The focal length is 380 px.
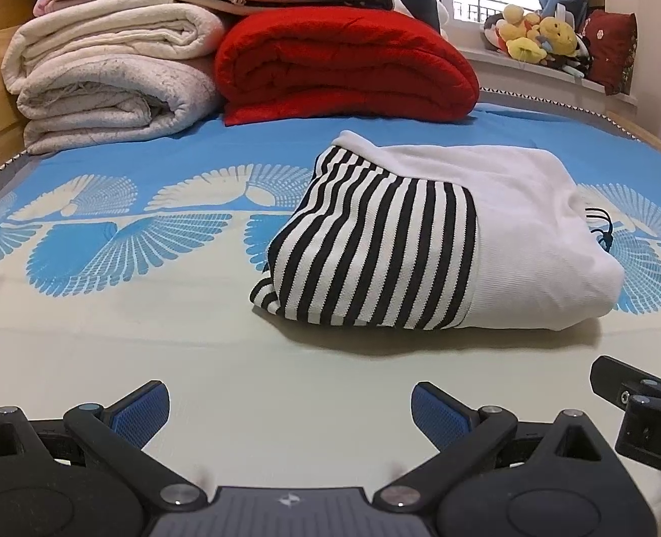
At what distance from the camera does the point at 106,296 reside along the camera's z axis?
0.997 feet

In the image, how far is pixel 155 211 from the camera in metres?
0.435

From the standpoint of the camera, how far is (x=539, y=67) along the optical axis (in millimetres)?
1058

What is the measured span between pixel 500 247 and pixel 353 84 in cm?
59.2

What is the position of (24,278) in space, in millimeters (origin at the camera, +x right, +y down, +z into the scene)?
(-352, 5, 326)

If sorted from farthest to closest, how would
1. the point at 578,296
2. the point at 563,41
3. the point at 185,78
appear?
the point at 563,41
the point at 185,78
the point at 578,296

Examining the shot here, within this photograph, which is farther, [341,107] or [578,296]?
[341,107]

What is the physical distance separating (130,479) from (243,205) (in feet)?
1.337

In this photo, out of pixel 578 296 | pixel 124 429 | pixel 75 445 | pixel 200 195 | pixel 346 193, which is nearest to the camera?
pixel 75 445

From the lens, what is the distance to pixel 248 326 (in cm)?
28.0

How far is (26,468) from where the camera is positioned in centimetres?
4.8

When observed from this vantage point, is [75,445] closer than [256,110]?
Yes

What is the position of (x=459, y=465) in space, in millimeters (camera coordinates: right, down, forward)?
(28, 41, 68)

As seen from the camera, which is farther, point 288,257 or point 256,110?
point 256,110

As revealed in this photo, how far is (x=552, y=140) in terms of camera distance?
718 mm

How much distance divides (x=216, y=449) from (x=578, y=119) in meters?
1.327

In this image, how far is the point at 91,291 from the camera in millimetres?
310

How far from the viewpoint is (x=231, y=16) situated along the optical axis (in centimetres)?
71.3

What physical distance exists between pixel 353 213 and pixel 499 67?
1.192 metres

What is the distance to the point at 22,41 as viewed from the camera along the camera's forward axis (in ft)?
1.861

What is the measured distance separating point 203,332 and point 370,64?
63.0cm

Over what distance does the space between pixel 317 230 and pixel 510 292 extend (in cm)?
14.4

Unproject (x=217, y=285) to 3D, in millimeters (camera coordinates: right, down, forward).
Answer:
(-99, 14, 319)
